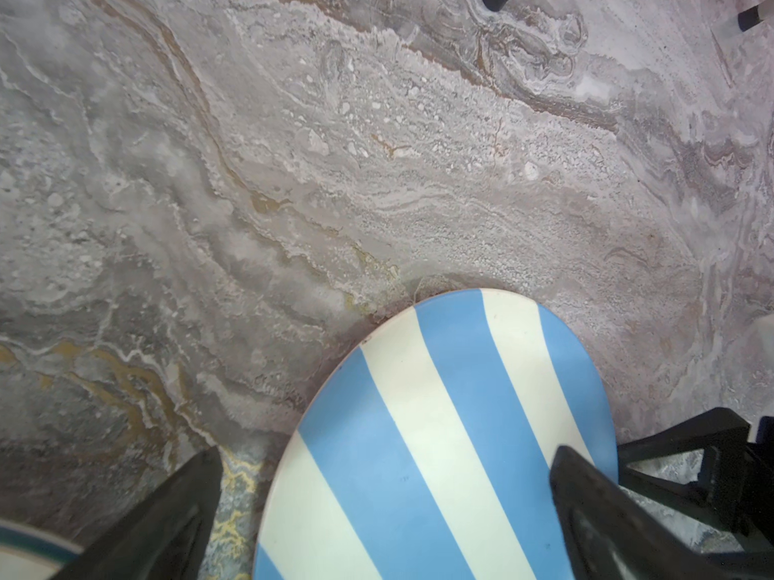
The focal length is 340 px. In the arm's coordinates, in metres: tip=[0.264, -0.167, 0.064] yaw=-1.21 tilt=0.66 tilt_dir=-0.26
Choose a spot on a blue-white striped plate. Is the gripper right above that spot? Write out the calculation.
Blue-white striped plate: pixel (411, 490)
Going straight down, the gripper lands at: (337, 417)
Gap right in the image: about 0.037 m
Gap up in the image: about -0.038 m
Image right, in the arm's axes = (cos(yaw), sin(yaw)) = (cos(-1.21), sin(-1.21)) = (0.353, -0.936)
Image up, in the arm's axes = (-sin(yaw), cos(yaw)) = (0.936, 0.353)
Move = gap right * image right + gap up * image up = 0.037 * (0.353, -0.936) + (-0.038) * (0.936, 0.353) = (-0.023, -0.048) m
New position = tip + move = (0.264, -0.167) + (-0.023, -0.048) = (0.241, -0.215) m
Length of the move = sqrt((-0.023)^2 + (-0.048)^2) = 0.053 m
Lined up (within 0.02 m)? 0.053 >= 0.02, so no
